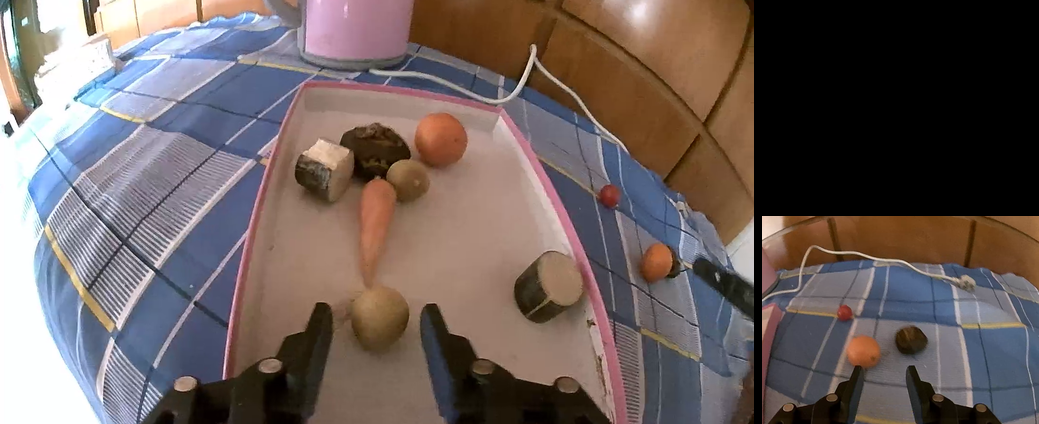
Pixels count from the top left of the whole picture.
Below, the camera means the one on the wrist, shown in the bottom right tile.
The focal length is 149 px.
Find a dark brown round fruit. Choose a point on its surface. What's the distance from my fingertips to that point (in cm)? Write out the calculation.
Where the fingertips would meet: at (885, 370), depth ≈ 12.9 cm
Dark brown round fruit: at (911, 339), depth ≈ 18.7 cm
Ahead = object depth - fingertip depth = 18.7 - 12.9 = 5.8 cm
Right of the fingertips ≈ 3.3 cm
Down from the fingertips ≈ -2.4 cm
Total distance = √(ahead² + right² + down²) = √(5.8² + 3.3² + (-2.4)²) = 7.1 cm
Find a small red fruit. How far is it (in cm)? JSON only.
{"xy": [844, 312], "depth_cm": 23.5}
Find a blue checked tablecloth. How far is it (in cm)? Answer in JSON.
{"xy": [972, 354], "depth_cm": 18.5}
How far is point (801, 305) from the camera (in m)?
0.277
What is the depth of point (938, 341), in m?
0.205
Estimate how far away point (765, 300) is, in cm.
31.2
